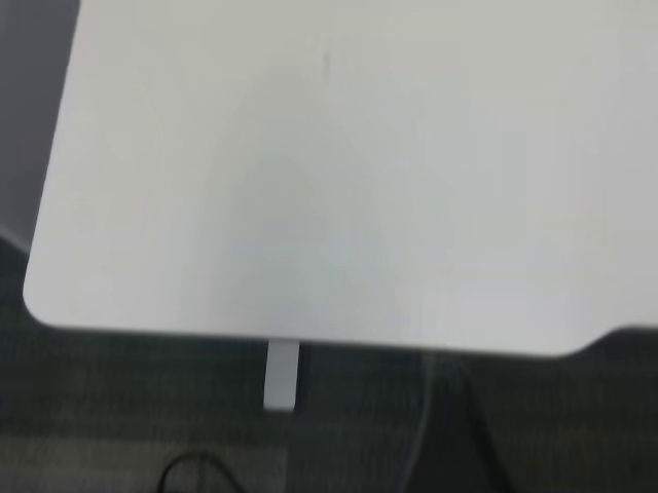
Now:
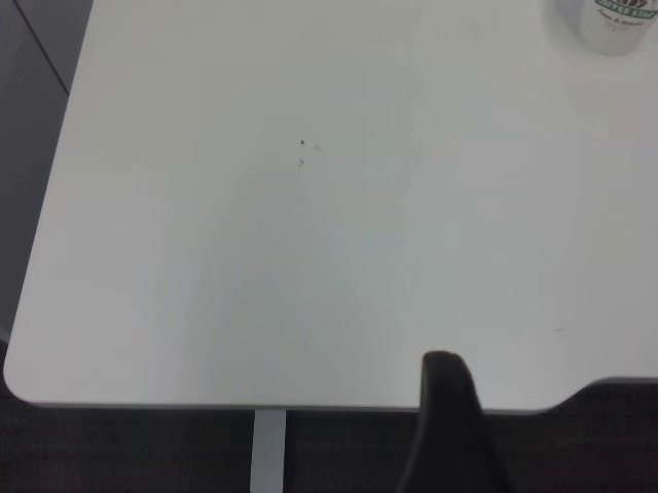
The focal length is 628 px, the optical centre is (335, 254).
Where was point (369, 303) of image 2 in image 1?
[390, 239]
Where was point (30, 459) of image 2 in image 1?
[50, 363]
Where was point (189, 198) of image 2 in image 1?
[207, 121]
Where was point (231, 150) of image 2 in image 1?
[252, 70]
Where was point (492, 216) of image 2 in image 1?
[524, 152]
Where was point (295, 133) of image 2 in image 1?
[320, 53]
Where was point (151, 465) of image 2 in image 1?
[168, 374]
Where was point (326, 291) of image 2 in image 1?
[346, 225]
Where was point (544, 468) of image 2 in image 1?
[550, 395]
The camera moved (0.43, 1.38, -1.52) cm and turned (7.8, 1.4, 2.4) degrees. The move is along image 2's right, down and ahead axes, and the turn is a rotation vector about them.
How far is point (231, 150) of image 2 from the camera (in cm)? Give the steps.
In image 1: (252, 70)
Lens distortion: small
Corrected for the turn = (252, 70) rotated by (-7.8, -1.4, -2.4) degrees = (233, 163)
Disparity in y = 163 - 150 = 13 px
Pixels from centre = 163 - 254 = -91 px
Depth = (focal length × move down - pixels from centre × move ahead) / disparity = (628 × 1.38 - (-91) × (-1.52)) / 13 = (866.64 - 138.32) / 13 = 728.32 / 13 = 56.0 cm
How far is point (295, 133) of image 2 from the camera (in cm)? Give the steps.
In image 1: (320, 53)
Lens distortion: small
Corrected for the turn = (320, 53) rotated by (-7.8, -1.4, -2.4) degrees = (299, 145)
Disparity in y = 145 - 133 = 12 px
Pixels from centre = 145 - 254 = -109 px
Depth = (focal length × move down - pixels from centre × move ahead) / disparity = (628 × 1.38 - (-109) × (-1.52)) / 12 = (866.64 - 165.68) / 12 = 700.96 / 12 = 58.4 cm
